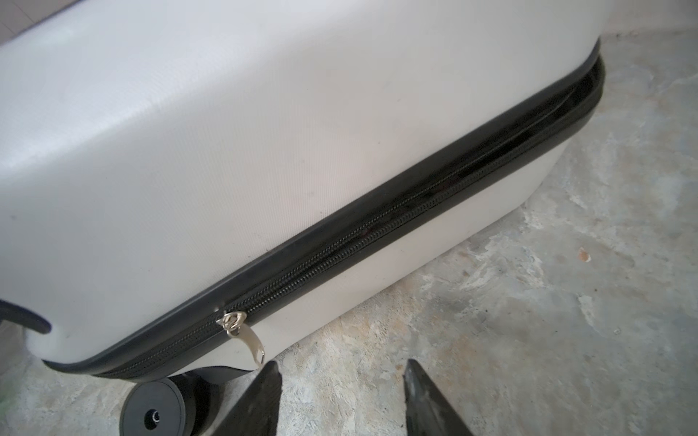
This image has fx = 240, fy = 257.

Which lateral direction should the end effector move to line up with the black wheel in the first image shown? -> left
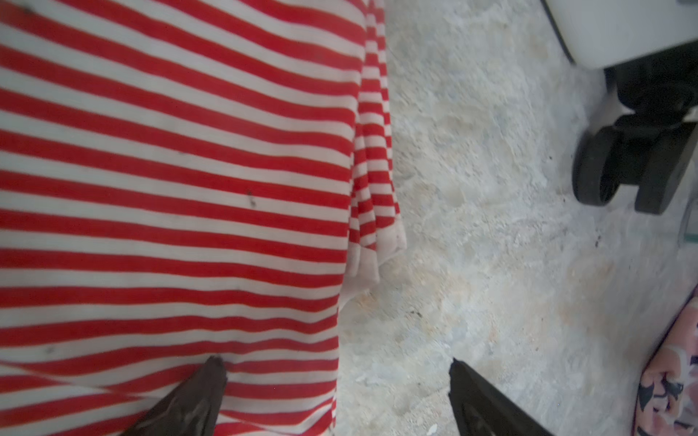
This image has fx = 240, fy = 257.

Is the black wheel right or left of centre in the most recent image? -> right
